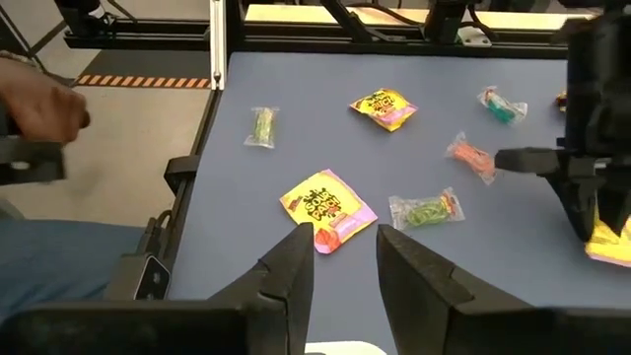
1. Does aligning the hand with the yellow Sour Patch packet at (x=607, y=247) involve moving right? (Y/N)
Y
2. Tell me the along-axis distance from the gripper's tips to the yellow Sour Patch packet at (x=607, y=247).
178 mm
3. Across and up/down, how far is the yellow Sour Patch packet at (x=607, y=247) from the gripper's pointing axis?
right 279 mm / down 120 mm
